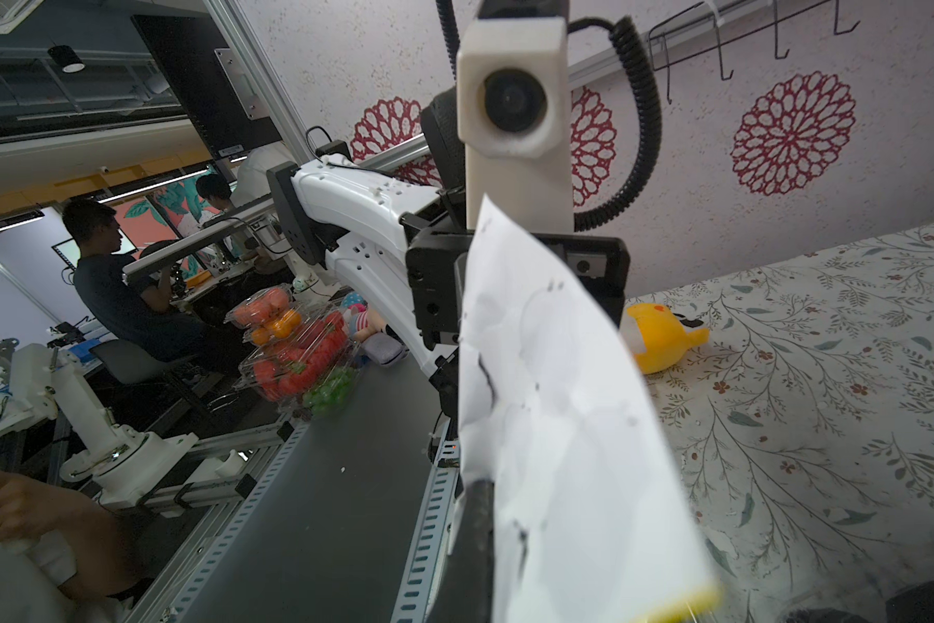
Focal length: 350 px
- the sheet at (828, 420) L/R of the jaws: right
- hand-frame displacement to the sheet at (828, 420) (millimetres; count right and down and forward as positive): (350, 177, 217)
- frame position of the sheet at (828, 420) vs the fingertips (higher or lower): higher
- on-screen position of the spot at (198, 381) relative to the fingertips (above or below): above
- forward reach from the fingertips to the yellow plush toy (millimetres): 324
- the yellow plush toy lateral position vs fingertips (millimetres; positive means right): 211
